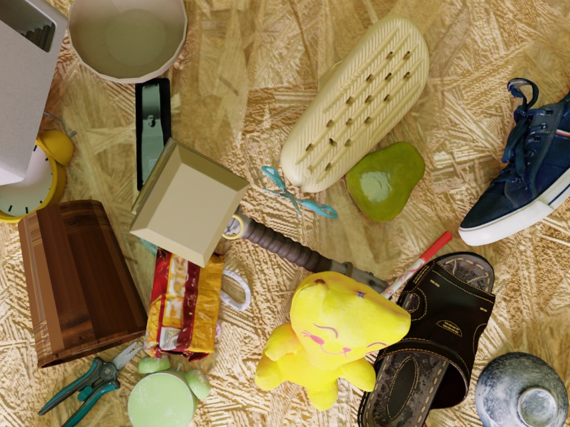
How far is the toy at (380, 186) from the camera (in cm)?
77.9
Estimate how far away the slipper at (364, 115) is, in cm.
77.5
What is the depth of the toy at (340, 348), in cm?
69.7
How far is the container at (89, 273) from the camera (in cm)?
72.4
